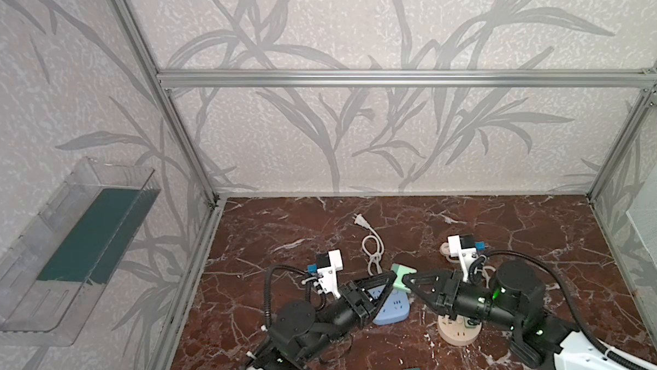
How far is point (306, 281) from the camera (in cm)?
70.6
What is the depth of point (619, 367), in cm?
50.9
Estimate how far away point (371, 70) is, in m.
0.973
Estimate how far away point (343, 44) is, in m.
0.927
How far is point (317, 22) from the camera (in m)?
0.889
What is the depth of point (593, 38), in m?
0.927
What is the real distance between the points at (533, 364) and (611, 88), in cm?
78.6
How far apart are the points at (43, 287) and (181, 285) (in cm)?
45.1
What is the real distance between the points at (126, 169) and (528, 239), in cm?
102.4
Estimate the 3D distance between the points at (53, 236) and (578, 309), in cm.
110.5
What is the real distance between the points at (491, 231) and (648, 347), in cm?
46.5
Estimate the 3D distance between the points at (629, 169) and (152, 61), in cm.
125.6
